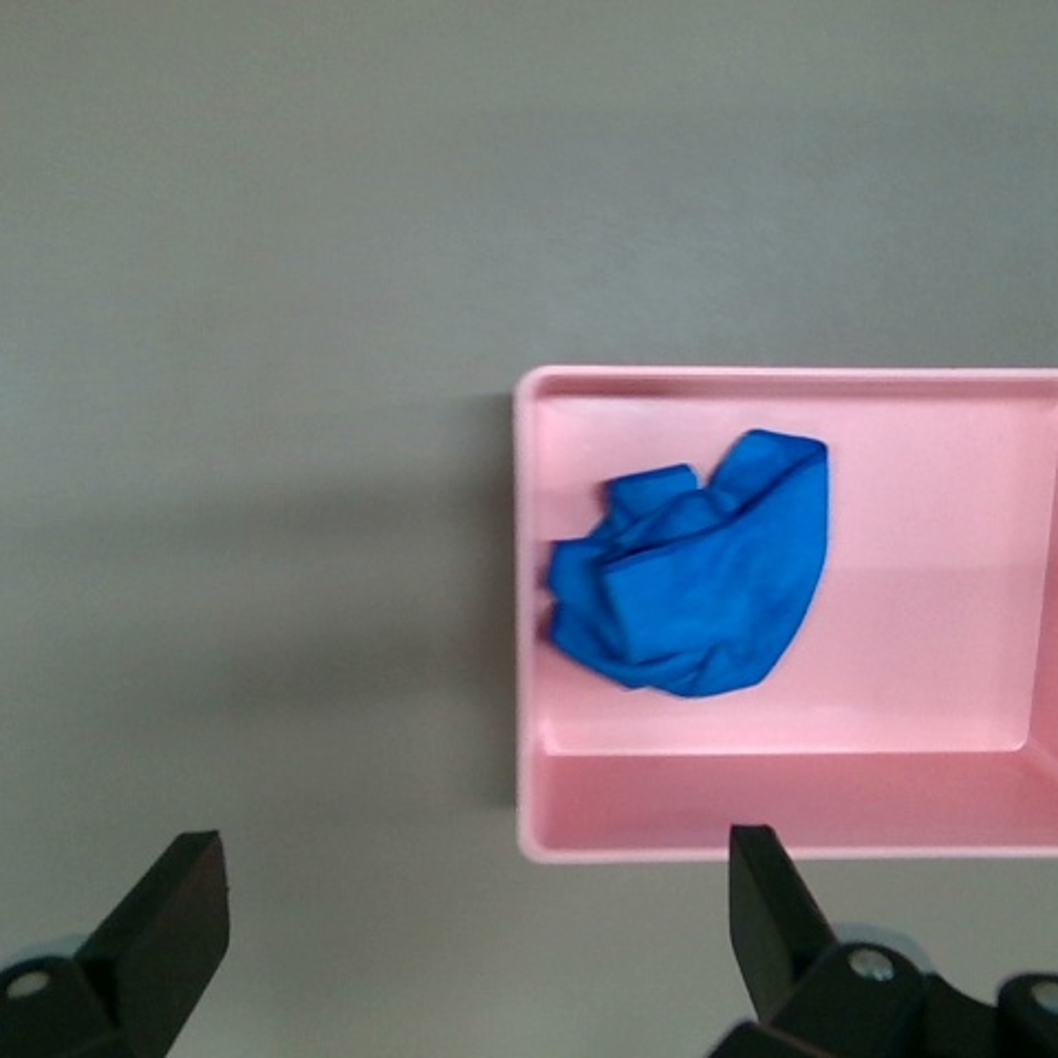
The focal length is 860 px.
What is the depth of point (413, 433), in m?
0.485
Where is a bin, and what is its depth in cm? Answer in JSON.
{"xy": [838, 834], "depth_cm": 44.2}
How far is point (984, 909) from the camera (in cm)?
54.1
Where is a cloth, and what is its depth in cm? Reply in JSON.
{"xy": [695, 583], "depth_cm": 46.0}
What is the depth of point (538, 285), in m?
0.471
